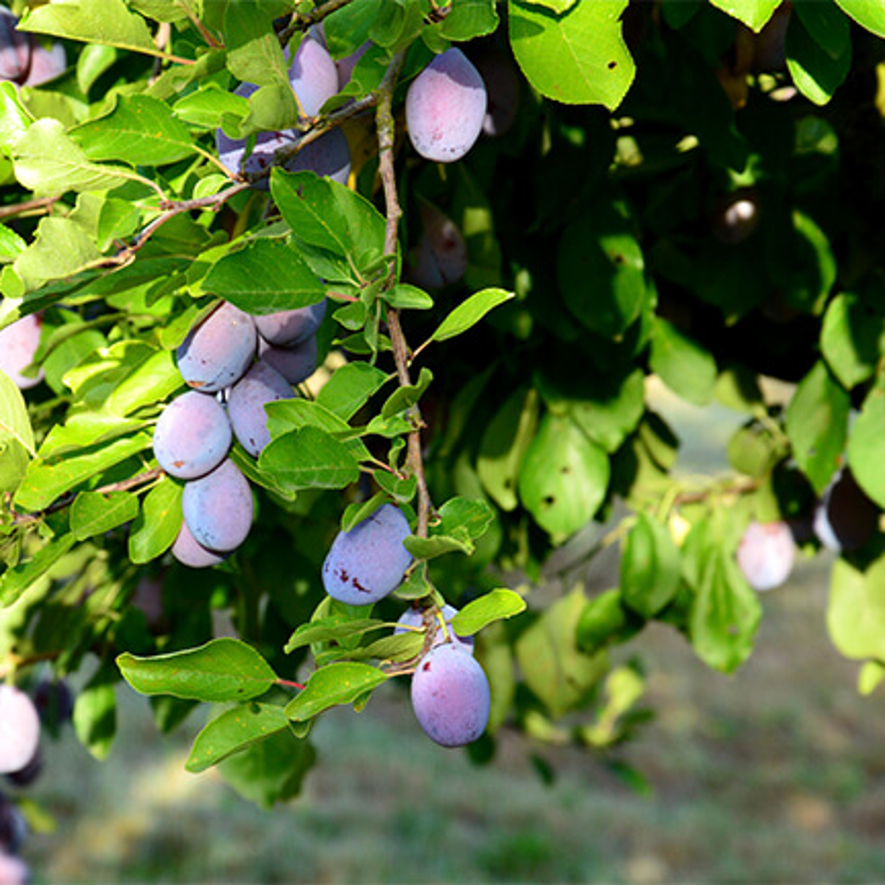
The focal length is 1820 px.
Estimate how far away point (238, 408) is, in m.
0.728
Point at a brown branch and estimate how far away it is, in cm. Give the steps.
Pixel: (392, 248)
Edge pixels: (392, 60), (420, 535)
Size in the image = √((420 - 392)² + (535 - 60)²) = 476 px
True size ≈ 18.3 cm
Distance from the camera = focal length · true size / size in the image = 1820 · 18.3 / 476 = 70.0 cm
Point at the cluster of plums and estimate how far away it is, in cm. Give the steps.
Pixel: (226, 416)
Edge pixels: (181, 562), (261, 316)
Size in the image = √((261 - 181)² + (562 - 316)²) = 259 px
True size ≈ 10.4 cm
Distance from the camera = focal length · true size / size in the image = 1820 · 10.4 / 259 = 73.1 cm
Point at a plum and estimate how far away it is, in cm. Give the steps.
Pixel: (445, 107)
Edge pixels: (437, 160), (455, 50)
Size in the image = √((455 - 437)² + (160 - 50)²) = 111 px
True size ≈ 4.5 cm
Distance from the camera = focal length · true size / size in the image = 1820 · 4.5 / 111 = 73.8 cm
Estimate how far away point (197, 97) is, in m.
0.690
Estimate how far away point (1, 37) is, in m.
0.896
